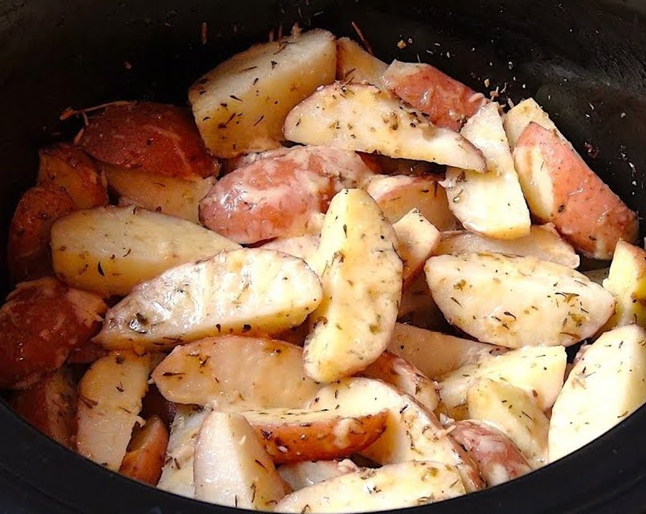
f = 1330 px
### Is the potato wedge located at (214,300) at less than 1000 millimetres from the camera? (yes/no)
yes

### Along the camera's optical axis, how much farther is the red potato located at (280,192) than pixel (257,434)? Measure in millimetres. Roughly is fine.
about 62 millimetres

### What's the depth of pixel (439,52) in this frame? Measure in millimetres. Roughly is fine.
about 504 millimetres

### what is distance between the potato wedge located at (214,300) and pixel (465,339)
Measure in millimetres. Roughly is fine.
about 87 millimetres

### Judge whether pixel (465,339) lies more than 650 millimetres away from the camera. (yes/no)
no

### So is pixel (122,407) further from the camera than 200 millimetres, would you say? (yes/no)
yes

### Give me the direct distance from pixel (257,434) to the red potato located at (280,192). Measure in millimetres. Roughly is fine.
about 97 millimetres

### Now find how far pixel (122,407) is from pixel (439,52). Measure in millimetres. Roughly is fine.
about 185 millimetres

